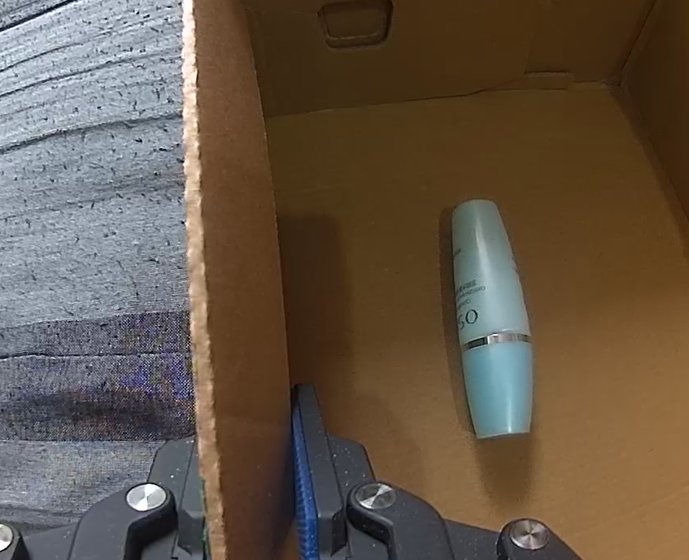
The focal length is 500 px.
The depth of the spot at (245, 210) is 10.8 cm.
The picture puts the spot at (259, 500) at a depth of 8.3 cm.
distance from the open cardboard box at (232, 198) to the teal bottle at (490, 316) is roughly 10.3 cm
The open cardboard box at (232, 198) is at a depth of 10.1 cm.
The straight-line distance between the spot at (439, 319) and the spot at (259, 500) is 12.2 cm.
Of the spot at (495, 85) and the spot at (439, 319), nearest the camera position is the spot at (439, 319).
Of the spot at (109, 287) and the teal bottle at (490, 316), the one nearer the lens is the teal bottle at (490, 316).
